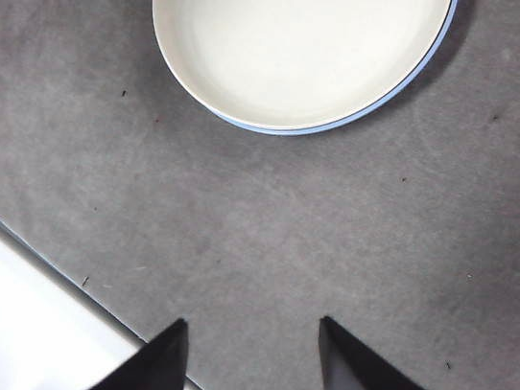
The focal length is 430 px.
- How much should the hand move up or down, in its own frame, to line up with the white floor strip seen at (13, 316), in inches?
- The gripper should go 5.0in down.
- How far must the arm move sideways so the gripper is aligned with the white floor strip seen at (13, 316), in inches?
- Something like 7.8in left.
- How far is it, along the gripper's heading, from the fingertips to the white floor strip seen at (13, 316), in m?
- 0.208m along the approach axis.
